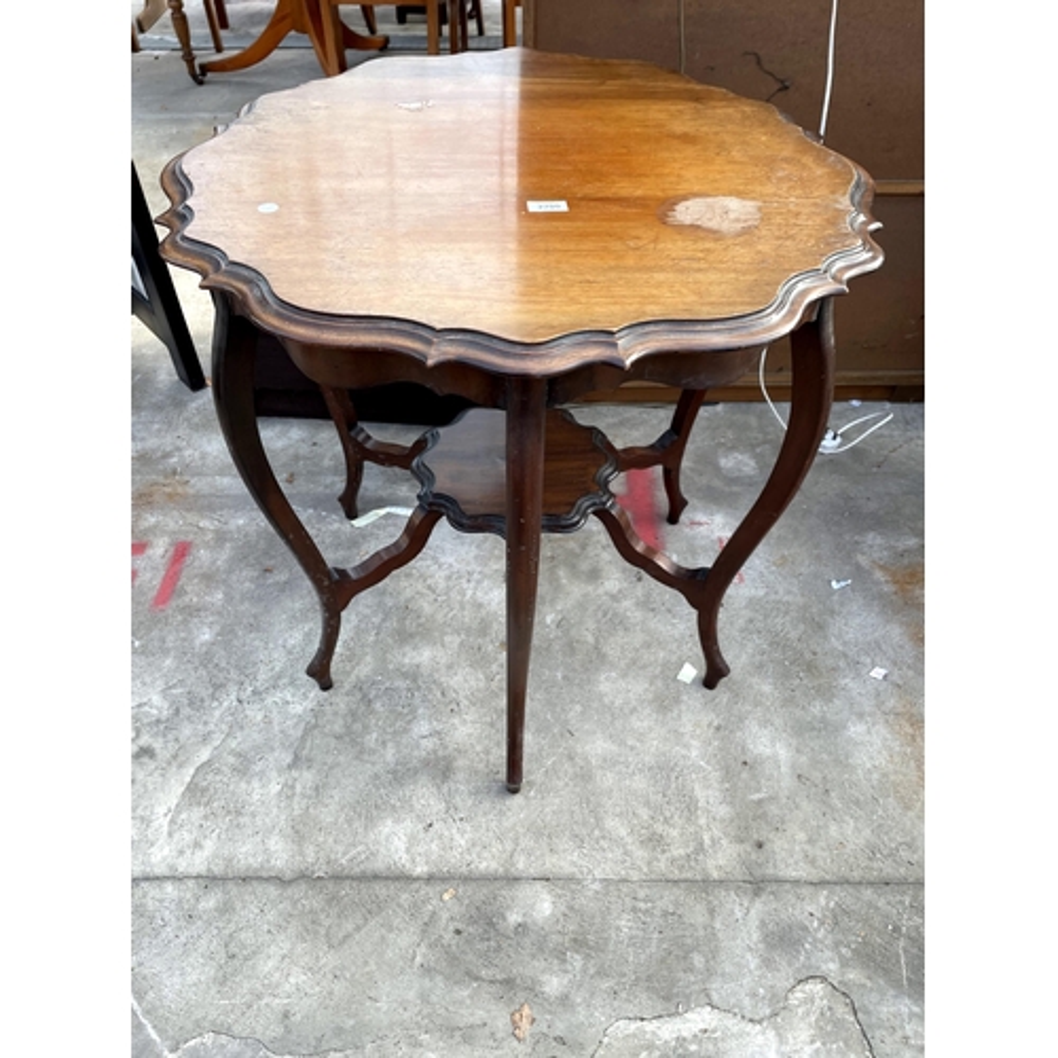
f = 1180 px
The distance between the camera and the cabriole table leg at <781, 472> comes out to 1.52 m.
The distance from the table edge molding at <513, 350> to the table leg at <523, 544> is 0.29 m.
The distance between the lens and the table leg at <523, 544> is 1.38 m.
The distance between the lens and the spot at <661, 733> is 1.77 m.
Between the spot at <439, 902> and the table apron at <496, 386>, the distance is 0.70 m.
